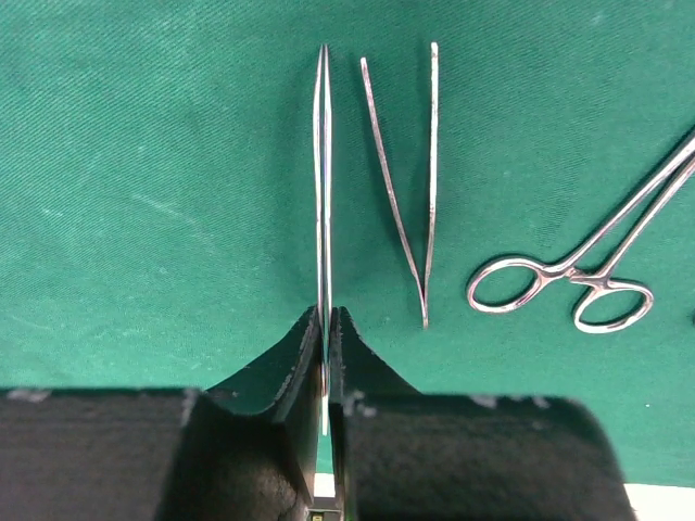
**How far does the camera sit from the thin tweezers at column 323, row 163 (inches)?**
4.5

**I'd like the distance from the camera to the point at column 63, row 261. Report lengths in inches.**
5.8

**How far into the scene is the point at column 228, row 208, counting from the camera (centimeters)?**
12.9

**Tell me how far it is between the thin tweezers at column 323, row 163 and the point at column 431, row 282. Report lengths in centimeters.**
5.9

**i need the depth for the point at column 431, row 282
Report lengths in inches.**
5.8

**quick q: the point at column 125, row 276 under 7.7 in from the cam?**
Yes

